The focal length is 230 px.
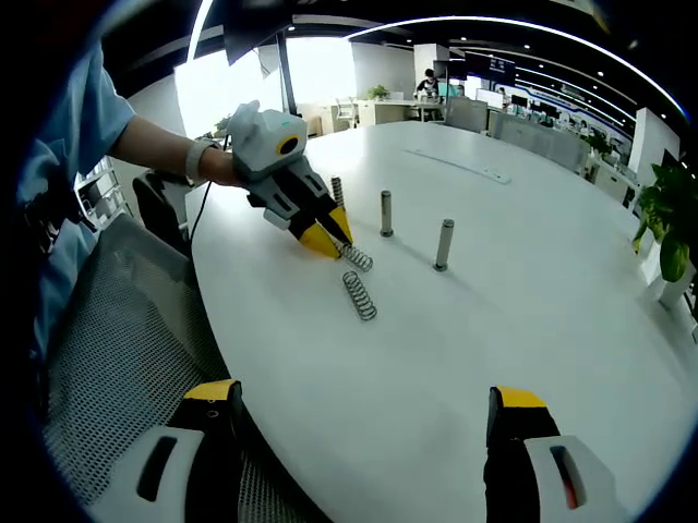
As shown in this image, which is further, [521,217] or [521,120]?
[521,120]

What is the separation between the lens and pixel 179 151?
0.20m

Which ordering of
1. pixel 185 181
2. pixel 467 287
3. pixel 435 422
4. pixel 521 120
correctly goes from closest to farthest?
1. pixel 435 422
2. pixel 467 287
3. pixel 521 120
4. pixel 185 181

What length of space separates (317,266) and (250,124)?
6.78 inches

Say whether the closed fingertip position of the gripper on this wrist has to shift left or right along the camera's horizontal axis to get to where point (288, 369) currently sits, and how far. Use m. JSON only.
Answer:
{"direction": "left", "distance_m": 0.063}

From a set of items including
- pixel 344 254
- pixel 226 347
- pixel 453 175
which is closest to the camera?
pixel 226 347

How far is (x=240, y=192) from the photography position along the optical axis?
467 mm

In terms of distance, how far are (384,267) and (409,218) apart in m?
0.11

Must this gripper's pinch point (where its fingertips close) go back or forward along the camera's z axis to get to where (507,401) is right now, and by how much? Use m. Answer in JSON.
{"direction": "back", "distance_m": 0.047}

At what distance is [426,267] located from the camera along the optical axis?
24.7 centimetres

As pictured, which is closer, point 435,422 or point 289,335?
point 435,422

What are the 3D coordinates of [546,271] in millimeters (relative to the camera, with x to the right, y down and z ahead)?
(241, -7, 225)

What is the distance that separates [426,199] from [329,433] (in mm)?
348

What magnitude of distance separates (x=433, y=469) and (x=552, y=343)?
0.16m

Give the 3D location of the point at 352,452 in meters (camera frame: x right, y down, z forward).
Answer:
(-0.004, 0.122, 0.127)

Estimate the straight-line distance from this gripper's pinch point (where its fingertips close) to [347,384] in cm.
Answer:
4.7

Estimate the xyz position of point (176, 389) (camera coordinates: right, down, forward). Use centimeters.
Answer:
(-16.6, 10.1, 14.1)

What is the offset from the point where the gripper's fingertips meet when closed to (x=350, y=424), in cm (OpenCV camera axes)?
(-1.0, 4.4, 1.8)

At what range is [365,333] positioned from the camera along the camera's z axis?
0.645 feet

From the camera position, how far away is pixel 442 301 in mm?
213

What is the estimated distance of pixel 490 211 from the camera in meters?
0.32

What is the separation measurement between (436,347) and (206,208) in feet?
1.77

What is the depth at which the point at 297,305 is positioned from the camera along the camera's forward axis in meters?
0.22

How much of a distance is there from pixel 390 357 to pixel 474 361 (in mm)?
72

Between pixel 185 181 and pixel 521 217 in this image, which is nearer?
pixel 521 217

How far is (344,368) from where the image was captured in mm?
175

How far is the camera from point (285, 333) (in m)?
0.20
